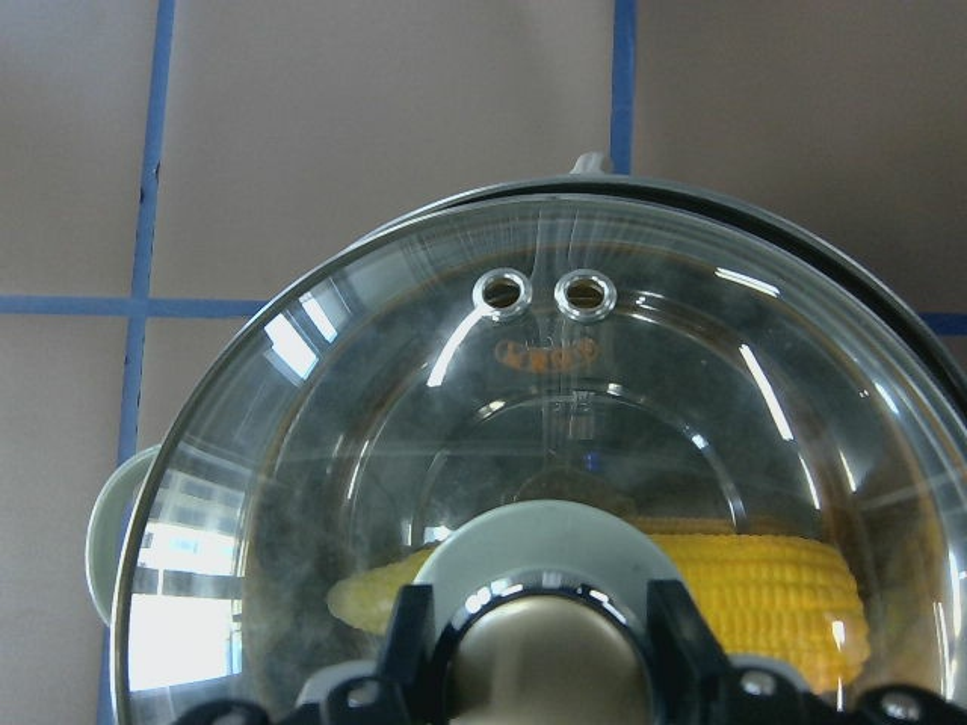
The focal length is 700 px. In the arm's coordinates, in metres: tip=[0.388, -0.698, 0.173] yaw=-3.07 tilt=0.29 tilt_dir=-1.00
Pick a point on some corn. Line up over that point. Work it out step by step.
Corn: at (777, 597)
Where the gripper would land: (540, 620)
Gap right in the image ≈ 0.068 m
Gap up in the image ≈ -0.006 m, after correcting for the viewing angle (in raw pixels, the point is above the landing spot)
Image right, in the arm's axes = (cos(yaw), sin(yaw)) = (cos(-3.07), sin(-3.07)) = (-0.997, -0.072)
Image up, in the arm's axes = (-sin(yaw), cos(yaw)) = (0.072, -0.997)
Move = gap right * image right + gap up * image up = 0.068 * (-0.997, -0.072) + (-0.006) * (0.072, -0.997) = (-0.068, 0.001) m
Target = tip + move = (0.388, -0.698) + (-0.068, 0.001) = (0.320, -0.697) m
Length of the move = sqrt((-0.068)^2 + 0.001^2) = 0.068 m
Lined up before the move (within 0.02 m)? 0.068 >= 0.02, so no
